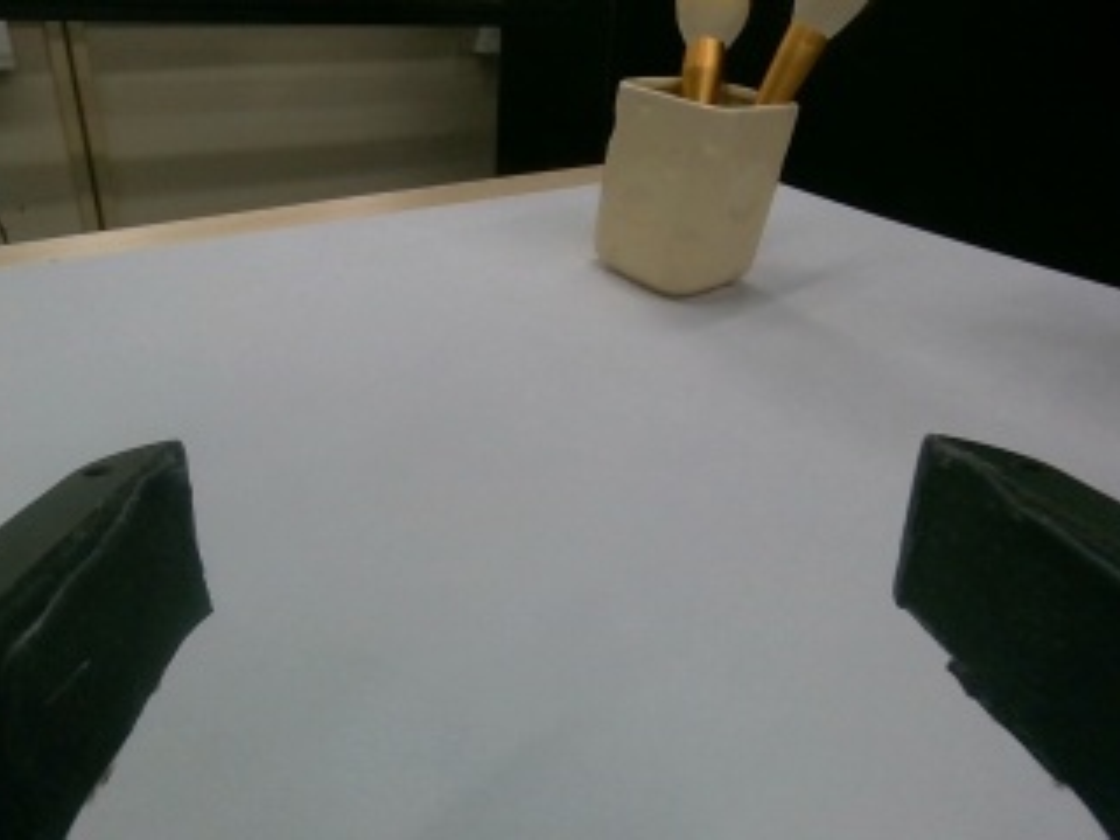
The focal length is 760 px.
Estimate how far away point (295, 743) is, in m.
0.193
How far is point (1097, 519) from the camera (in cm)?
6.9
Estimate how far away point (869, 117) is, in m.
0.966
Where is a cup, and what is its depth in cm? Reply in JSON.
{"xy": [691, 180], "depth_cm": 41.2}
